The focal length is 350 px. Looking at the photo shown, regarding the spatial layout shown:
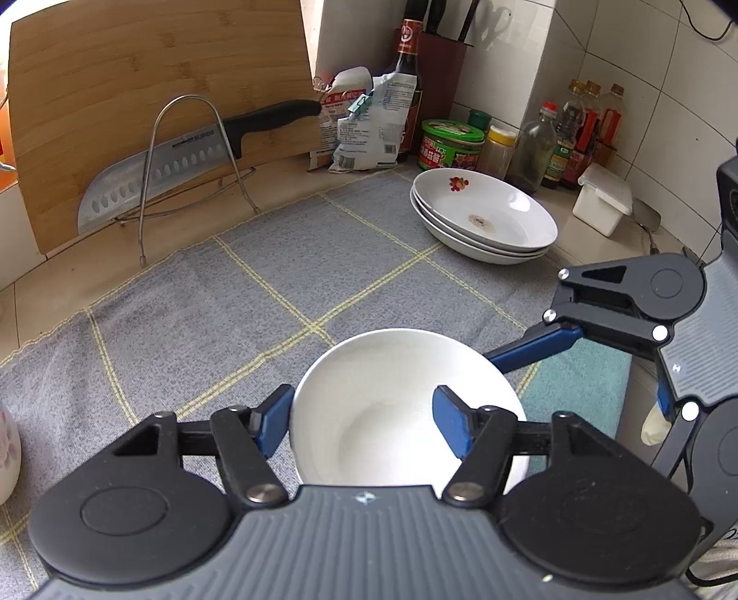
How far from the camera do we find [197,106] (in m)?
0.274

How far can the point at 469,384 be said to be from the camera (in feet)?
0.586

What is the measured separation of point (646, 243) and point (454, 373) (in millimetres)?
689

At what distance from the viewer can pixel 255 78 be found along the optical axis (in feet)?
1.020

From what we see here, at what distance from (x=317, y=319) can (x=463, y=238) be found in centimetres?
16.6

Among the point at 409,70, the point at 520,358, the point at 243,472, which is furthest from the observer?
the point at 409,70

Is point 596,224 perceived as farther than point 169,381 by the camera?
Yes

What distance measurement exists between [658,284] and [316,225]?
32.7cm

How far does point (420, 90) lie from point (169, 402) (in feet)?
1.734

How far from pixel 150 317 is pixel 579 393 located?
381mm

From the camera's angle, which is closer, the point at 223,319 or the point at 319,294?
the point at 223,319

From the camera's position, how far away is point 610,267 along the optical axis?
0.147 m

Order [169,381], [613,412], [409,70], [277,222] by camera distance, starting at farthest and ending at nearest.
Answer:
[409,70]
[277,222]
[613,412]
[169,381]

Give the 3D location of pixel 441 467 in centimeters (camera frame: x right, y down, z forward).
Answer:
(3.8, 7.9, 15.6)

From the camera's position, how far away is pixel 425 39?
0.410m

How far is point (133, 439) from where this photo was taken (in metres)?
0.073

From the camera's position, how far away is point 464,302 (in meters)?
0.318

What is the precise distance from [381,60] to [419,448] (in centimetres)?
61.0

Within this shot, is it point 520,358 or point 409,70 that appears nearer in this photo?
point 520,358

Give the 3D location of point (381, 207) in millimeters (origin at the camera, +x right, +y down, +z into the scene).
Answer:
(20, -127, 415)

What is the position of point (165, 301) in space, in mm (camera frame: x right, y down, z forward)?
(-172, -7, 260)

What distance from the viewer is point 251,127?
315 mm

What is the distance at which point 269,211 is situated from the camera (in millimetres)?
379
